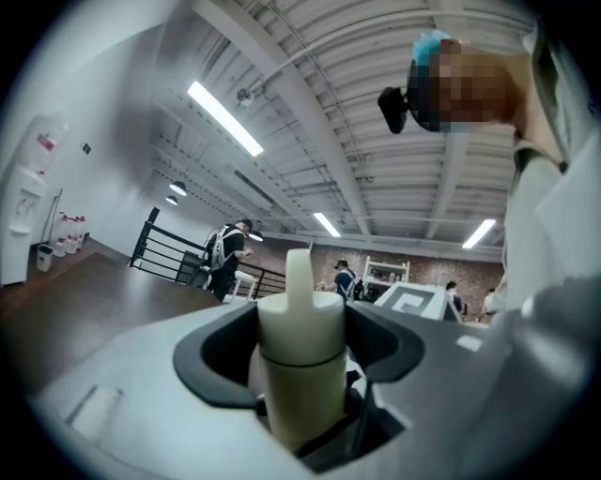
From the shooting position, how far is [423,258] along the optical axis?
280.8cm

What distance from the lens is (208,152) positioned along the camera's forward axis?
2.517 metres

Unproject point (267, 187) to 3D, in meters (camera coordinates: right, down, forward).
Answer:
(-0.741, -1.015, 2.913)

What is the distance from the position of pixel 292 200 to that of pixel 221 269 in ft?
8.312

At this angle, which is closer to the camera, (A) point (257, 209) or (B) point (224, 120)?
(B) point (224, 120)

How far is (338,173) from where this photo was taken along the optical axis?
5.948ft

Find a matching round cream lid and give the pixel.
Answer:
[301,322]

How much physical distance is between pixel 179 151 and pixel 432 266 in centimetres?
672.7

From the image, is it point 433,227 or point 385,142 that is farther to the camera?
point 433,227

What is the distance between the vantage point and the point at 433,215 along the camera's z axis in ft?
6.645

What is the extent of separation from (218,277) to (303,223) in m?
2.989

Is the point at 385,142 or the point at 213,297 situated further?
the point at 385,142

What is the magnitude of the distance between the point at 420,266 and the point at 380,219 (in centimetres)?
152.2

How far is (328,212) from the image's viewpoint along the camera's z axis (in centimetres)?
356.5

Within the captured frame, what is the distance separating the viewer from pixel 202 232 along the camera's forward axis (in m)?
4.598

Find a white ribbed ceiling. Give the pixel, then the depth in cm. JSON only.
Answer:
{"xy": [376, 141], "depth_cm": 145.5}

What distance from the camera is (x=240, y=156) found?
2.338 m

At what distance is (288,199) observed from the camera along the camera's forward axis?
344.1 centimetres

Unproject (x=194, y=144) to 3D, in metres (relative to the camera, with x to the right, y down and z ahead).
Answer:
(-2.324, -1.971, 2.341)
